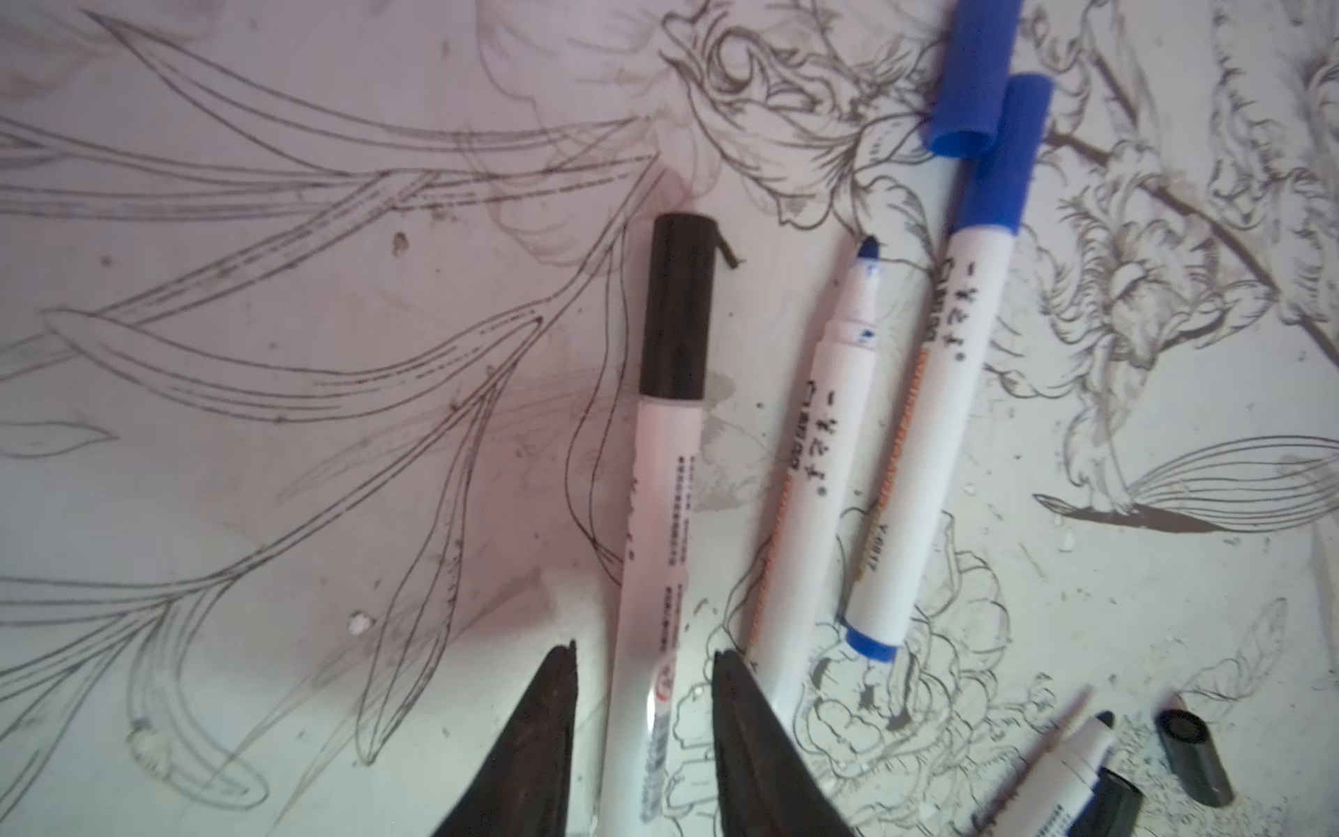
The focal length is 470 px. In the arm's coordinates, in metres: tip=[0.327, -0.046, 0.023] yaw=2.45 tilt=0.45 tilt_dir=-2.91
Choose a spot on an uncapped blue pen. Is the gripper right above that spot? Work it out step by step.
Uncapped blue pen: at (803, 494)
Where the gripper would land: (626, 651)
Error right in the image ≈ 0.041 m
Error up in the image ≈ 0.031 m
Image right, in the arm's axes = (cos(yaw), sin(yaw)) = (cos(2.45), sin(2.45)) = (-0.770, 0.638)
Image up, in the arm's axes = (-sin(yaw), cos(yaw)) = (-0.638, -0.770)
Move = error right · image right + error up · image up = 0.041 · (-0.770, 0.638) + 0.031 · (-0.638, -0.770) = (-0.051, 0.002) m
Target = tip + move = (0.327, -0.046) + (-0.051, 0.002) = (0.276, -0.044) m
Length of the move = √((-0.051)² + 0.002²) = 0.051 m
Lined up (within 0.02 m)? 0.051 ≥ 0.02, so no
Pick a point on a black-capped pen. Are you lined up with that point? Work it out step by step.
Black-capped pen: at (655, 522)
Where the gripper would land: (626, 651)
Error right in the image ≈ 0.005 m
Error up in the image ≈ 0.028 m
Image right, in the arm's axes = (cos(yaw), sin(yaw)) = (cos(2.45), sin(2.45)) = (-0.770, 0.638)
Image up, in the arm's axes = (-sin(yaw), cos(yaw)) = (-0.638, -0.770)
Move = error right · image right + error up · image up = 0.005 · (-0.770, 0.638) + 0.028 · (-0.638, -0.770) = (-0.022, -0.018) m
Target = tip + move = (0.327, -0.046) + (-0.022, -0.018) = (0.305, -0.064) m
Length of the move = √((-0.022)² + (-0.018)²) = 0.028 m
Lined up (within 0.02 m)? 0.028 ≥ 0.02, so no
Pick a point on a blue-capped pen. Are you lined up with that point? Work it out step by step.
Blue-capped pen: at (934, 405)
Where the gripper would land: (626, 651)
Error right in the image ≈ 0.076 m
Error up in the image ≈ 0.049 m
Image right, in the arm's axes = (cos(yaw), sin(yaw)) = (cos(2.45), sin(2.45)) = (-0.770, 0.638)
Image up, in the arm's axes = (-sin(yaw), cos(yaw)) = (-0.638, -0.770)
Move = error right · image right + error up · image up = 0.076 · (-0.770, 0.638) + 0.049 · (-0.638, -0.770) = (-0.090, 0.011) m
Target = tip + move = (0.327, -0.046) + (-0.090, 0.011) = (0.237, -0.035) m
Length of the move = √((-0.090)² + 0.011²) = 0.091 m
Lined up (within 0.02 m)? 0.091 ≥ 0.02, so no
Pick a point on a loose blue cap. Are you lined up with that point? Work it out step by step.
Loose blue cap: at (970, 71)
Where the gripper would land: (626, 651)
Error right in the image ≈ 0.078 m
Error up in the image ≈ 0.120 m
Image right, in the arm's axes = (cos(yaw), sin(yaw)) = (cos(2.45), sin(2.45)) = (-0.770, 0.638)
Image up, in the arm's axes = (-sin(yaw), cos(yaw)) = (-0.638, -0.770)
Move = error right · image right + error up · image up = 0.078 · (-0.770, 0.638) + 0.120 · (-0.638, -0.770) = (-0.137, -0.043) m
Target = tip + move = (0.327, -0.046) + (-0.137, -0.043) = (0.190, -0.089) m
Length of the move = √((-0.137)² + (-0.043)²) = 0.144 m
Lined up (within 0.02 m)? 0.144 ≥ 0.02, so no
